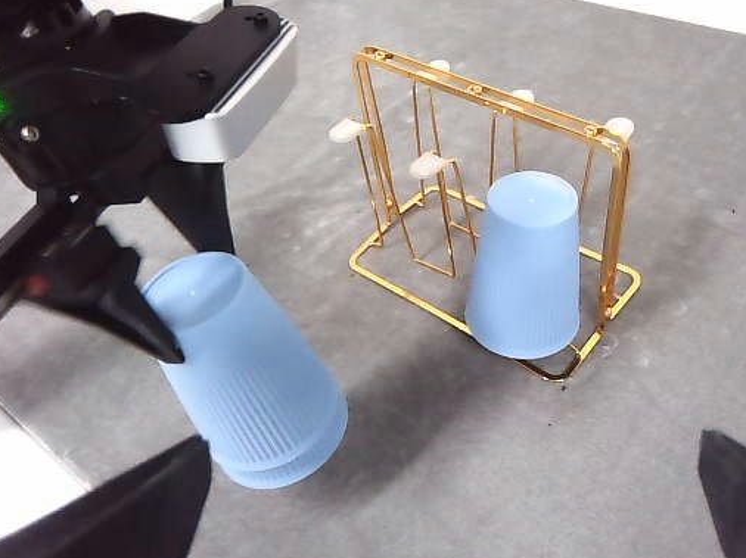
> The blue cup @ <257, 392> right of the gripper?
nope
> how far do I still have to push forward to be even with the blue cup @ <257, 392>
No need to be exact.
~20 centimeters
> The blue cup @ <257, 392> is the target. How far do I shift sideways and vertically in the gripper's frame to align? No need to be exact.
left by 10 centimeters / down by 10 centimeters
